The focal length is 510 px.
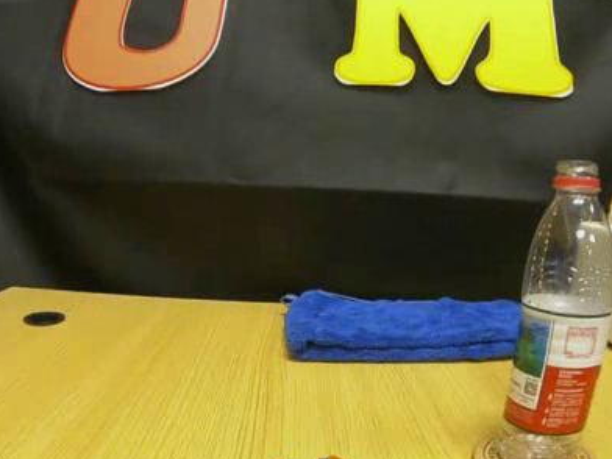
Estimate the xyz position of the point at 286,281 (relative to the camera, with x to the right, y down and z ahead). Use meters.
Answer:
(-0.027, 0.083, 0.685)

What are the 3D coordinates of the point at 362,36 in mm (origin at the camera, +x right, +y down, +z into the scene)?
(79, -310, 647)

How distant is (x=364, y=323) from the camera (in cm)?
50.2

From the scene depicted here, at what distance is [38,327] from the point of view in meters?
0.509

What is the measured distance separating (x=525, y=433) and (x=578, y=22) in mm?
656

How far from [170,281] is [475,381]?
1.516 feet

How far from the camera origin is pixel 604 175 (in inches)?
24.08

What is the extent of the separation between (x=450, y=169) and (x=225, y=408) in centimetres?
45.6

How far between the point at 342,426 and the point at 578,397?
0.170 m

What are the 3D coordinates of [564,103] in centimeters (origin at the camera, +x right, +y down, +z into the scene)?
(36.2, -20.8, 61.1)

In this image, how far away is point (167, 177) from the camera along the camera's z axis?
0.679m

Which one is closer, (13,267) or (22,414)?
(22,414)

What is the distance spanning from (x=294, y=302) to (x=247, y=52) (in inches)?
15.97

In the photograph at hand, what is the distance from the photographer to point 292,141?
66.3cm

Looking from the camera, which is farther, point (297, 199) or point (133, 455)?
point (297, 199)

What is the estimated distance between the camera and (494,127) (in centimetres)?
63.0

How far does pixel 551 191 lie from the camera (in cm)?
62.4

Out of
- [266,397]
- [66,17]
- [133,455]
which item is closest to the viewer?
[133,455]

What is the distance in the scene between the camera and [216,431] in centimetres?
31.9

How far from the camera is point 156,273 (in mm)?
703

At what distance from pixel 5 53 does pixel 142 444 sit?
763 mm

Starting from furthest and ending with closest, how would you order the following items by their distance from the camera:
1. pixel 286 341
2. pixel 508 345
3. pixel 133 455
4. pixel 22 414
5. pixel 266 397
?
1. pixel 286 341
2. pixel 508 345
3. pixel 266 397
4. pixel 22 414
5. pixel 133 455

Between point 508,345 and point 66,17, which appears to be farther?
point 66,17
